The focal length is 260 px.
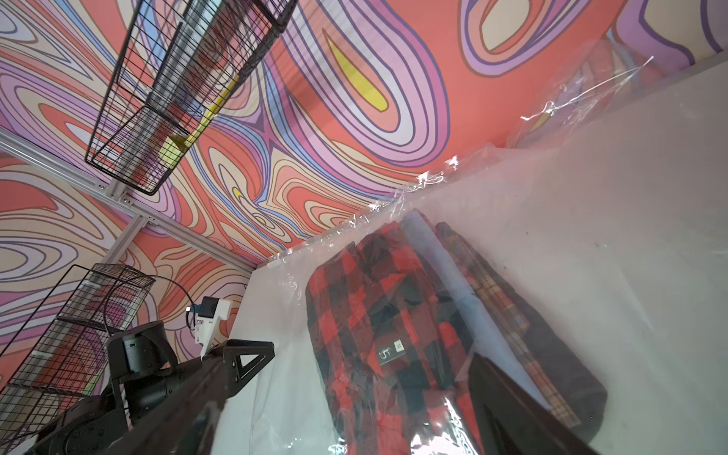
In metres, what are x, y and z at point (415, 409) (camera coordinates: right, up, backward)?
(0.062, -0.170, -0.254)

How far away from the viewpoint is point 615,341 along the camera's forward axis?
25.3 centimetres

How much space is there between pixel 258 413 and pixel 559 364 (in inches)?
21.19

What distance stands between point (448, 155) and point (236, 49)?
1.321 ft

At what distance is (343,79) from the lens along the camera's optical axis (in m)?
0.426

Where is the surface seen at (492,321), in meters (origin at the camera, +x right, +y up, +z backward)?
(0.156, -0.098, -0.284)

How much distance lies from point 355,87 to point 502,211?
30.8 cm

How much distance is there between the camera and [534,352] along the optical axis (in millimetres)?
265

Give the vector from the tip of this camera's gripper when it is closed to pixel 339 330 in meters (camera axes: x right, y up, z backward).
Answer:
(-0.022, -0.093, -0.283)

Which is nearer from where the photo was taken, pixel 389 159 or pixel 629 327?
pixel 629 327

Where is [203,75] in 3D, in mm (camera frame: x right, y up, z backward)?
(-251, 237, -426)

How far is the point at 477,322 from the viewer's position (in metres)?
0.278

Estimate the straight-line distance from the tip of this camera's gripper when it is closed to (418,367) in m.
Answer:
0.206

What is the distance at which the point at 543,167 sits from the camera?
1.302 ft

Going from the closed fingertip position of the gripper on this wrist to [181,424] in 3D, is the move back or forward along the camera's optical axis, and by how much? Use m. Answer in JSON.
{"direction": "back", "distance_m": 0.025}

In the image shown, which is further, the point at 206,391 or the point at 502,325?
the point at 502,325

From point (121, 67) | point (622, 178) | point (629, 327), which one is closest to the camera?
point (629, 327)

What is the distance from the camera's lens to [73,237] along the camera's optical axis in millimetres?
660

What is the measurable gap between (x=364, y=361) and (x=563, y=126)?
45.7 cm

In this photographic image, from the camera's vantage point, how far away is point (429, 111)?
1.449 feet

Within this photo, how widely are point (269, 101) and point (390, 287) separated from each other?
38.1 centimetres

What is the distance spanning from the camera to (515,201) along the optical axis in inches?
15.67

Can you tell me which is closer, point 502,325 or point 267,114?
point 502,325

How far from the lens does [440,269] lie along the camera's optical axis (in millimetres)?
331

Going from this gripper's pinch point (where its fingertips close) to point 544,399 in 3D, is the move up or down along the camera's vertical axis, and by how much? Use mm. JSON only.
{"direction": "down", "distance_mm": 94}

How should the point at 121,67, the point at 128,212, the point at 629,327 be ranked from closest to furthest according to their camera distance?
the point at 629,327 → the point at 121,67 → the point at 128,212

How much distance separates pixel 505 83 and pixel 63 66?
77.7 centimetres
